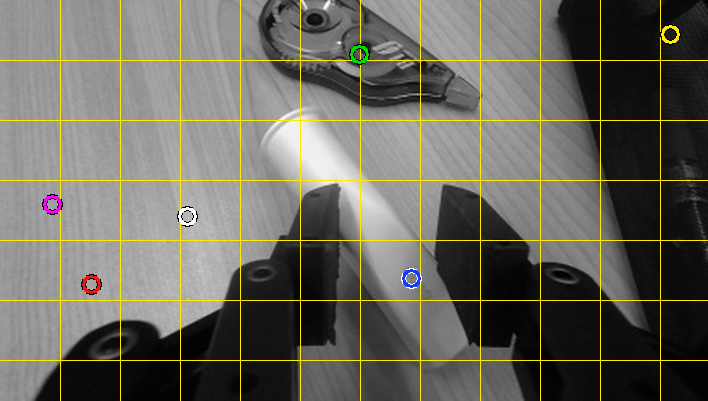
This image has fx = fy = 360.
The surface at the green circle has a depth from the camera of 15 centimetres.
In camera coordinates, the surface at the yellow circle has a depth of 17 centimetres.
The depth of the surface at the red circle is 12 centimetres.
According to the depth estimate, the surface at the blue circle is 9 centimetres from the camera.
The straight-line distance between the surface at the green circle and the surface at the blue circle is 10 centimetres.
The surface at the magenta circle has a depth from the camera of 13 centimetres.
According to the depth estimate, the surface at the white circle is 13 centimetres from the camera.
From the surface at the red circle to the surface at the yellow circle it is 26 centimetres.
